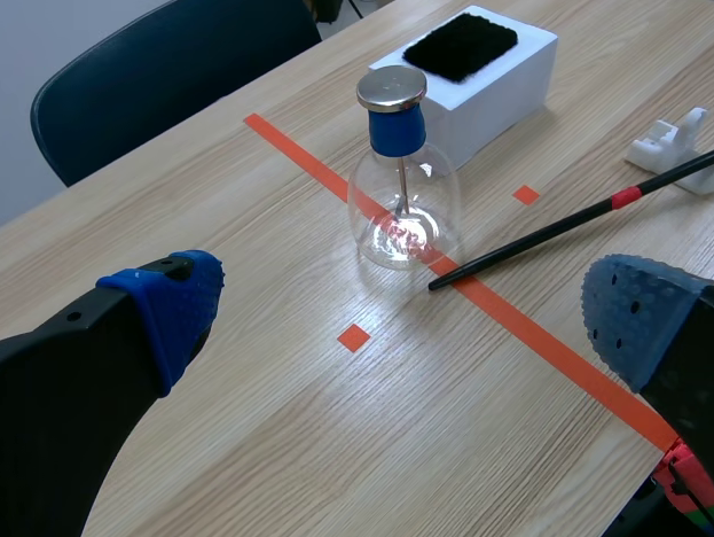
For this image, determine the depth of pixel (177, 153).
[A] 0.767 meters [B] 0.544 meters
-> [B] 0.544 meters
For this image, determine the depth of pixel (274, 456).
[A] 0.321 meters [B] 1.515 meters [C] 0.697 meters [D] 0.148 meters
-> [A] 0.321 meters
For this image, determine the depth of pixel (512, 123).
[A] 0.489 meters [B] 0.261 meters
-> [A] 0.489 meters
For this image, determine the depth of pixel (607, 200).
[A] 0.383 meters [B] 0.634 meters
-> [A] 0.383 meters
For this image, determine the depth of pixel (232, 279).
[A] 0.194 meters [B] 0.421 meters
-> [B] 0.421 meters
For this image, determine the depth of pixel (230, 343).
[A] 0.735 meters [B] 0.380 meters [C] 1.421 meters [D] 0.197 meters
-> [B] 0.380 meters
